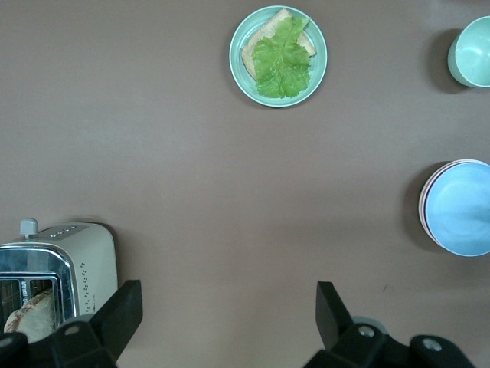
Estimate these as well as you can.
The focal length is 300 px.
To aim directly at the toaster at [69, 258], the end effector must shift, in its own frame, down.
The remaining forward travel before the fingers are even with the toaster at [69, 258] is 304 millimetres.
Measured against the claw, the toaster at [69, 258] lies left.
